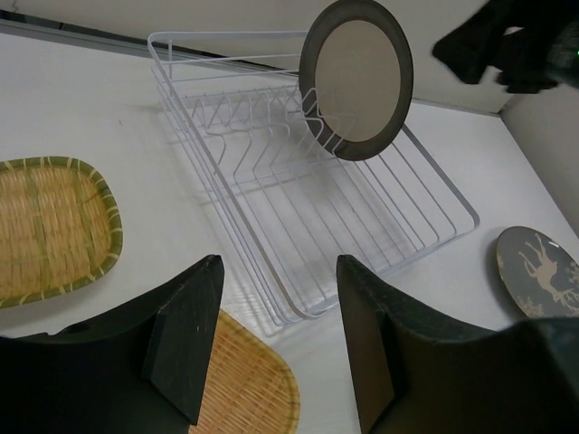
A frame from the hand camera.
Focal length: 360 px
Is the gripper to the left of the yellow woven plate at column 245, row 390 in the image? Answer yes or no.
No

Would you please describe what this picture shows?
A black two-fingered gripper is held over a white surface with a white wire dish rack holding a round plate, and more plates lie around it.

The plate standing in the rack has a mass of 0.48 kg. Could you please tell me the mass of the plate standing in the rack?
0.48 kg

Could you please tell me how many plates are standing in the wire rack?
There is one plate standing in the wire rack.

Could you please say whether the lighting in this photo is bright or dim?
Rather dim

